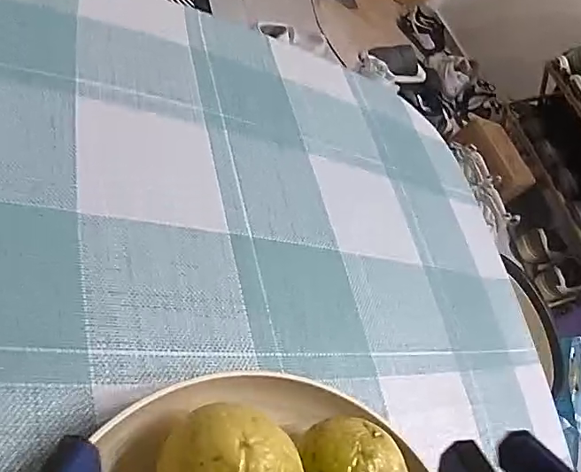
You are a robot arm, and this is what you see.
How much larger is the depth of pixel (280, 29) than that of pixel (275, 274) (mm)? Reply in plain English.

Subtracting the depth of pixel (275, 274) from that of pixel (280, 29) gives 1154 mm.

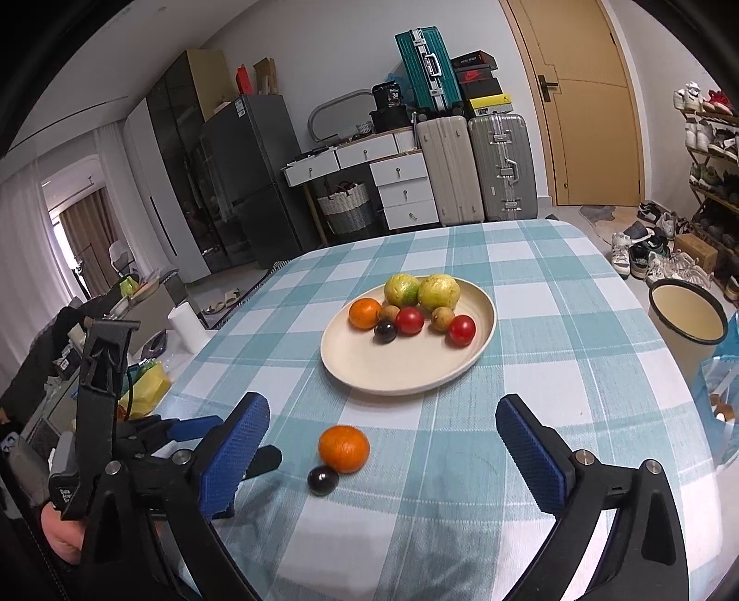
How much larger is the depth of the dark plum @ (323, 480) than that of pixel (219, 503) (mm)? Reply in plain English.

Subtracting the depth of pixel (219, 503) from that of the dark plum @ (323, 480) gives 124 mm.

